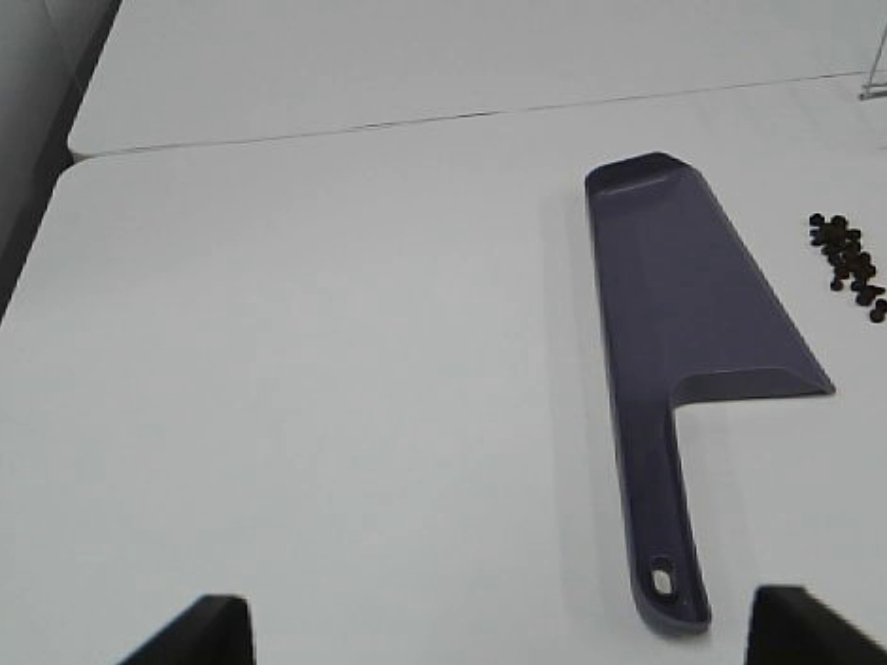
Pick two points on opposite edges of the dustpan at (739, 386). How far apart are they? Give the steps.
Actual size ≈ 10.8 cm
Opposite edges: (611, 401), (827, 376)
Size in the image = √((827 - 611)² + (401 - 376)²) = 217 px
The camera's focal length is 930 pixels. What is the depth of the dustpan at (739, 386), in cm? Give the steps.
Depth = focal length · actual size / size in the image = 930 · 10.8 / 217 = 46.3 cm
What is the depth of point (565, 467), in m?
0.441
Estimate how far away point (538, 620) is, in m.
0.389
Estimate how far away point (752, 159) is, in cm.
58.5
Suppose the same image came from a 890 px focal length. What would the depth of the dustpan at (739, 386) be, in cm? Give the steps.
Depth = focal length · actual size / size in the image = 890 · 10.8 / 217 = 44.3 cm
